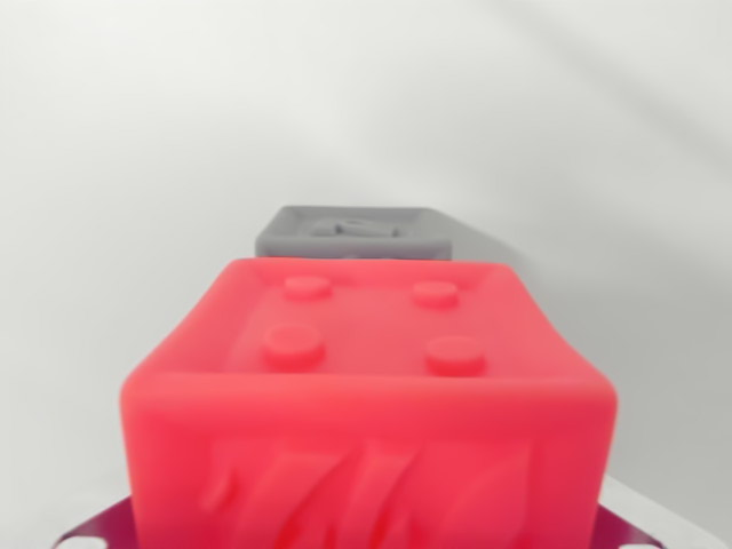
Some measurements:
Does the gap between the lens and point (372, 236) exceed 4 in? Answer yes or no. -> Yes.
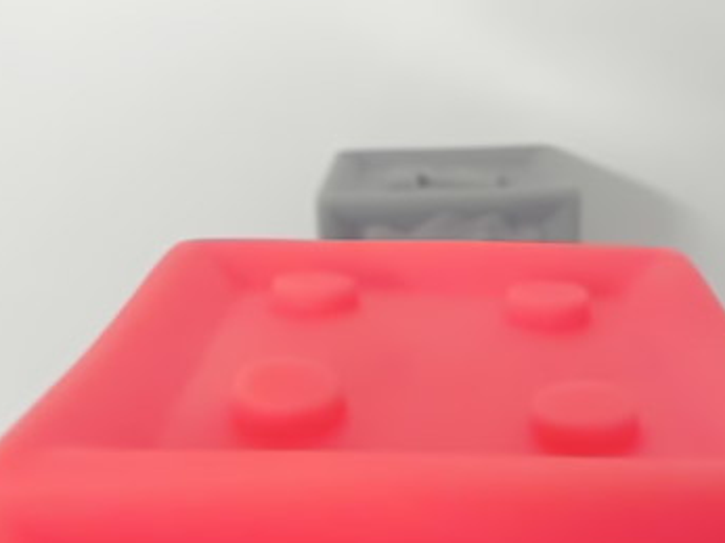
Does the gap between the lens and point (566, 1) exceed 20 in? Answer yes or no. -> No.
